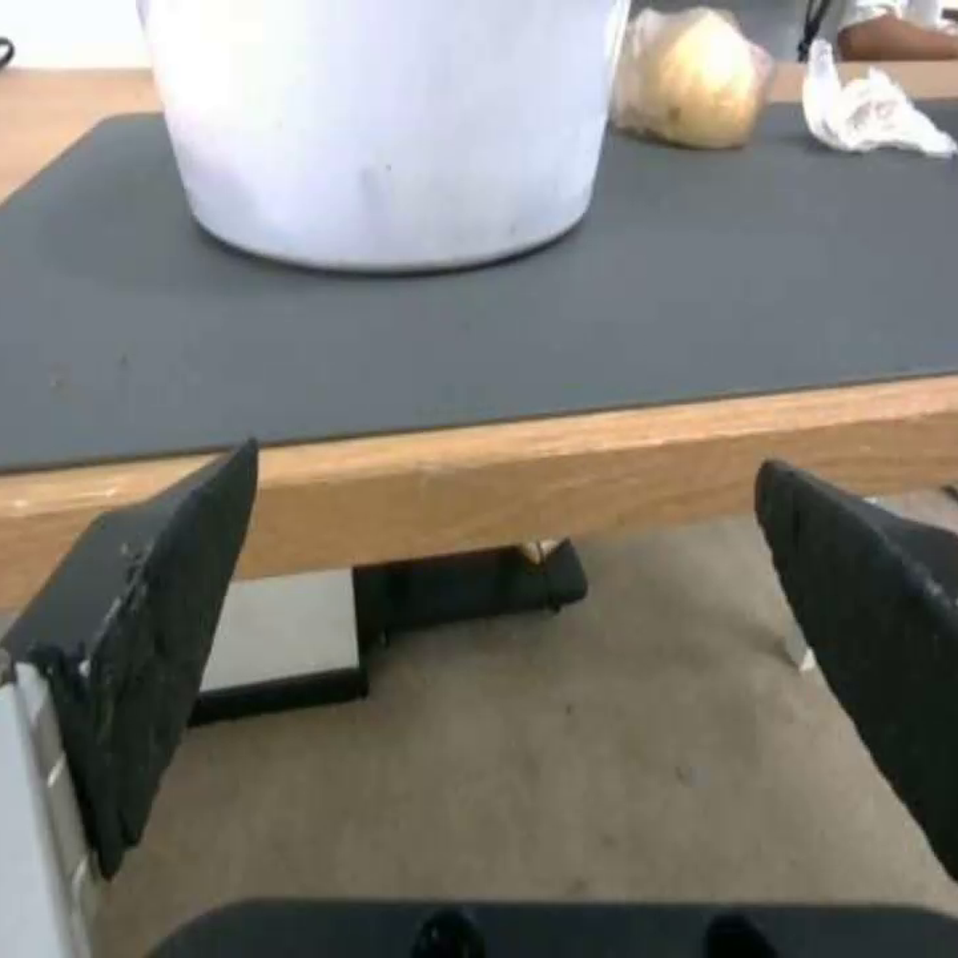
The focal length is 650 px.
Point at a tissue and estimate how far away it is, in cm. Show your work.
Location: (865, 115)
Endpoints: (804, 81), (945, 157)
Size in pixels = sqrt((945 - 804)^2 + (157 - 81)^2) = 160 px
Real size: about 9.6 cm
Depth = focal length * real size / size in pixels = 650 * 9.6 / 160 = 39.0 cm
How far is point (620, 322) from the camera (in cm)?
21.9
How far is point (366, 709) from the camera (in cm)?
110.8
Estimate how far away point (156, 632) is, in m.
0.089
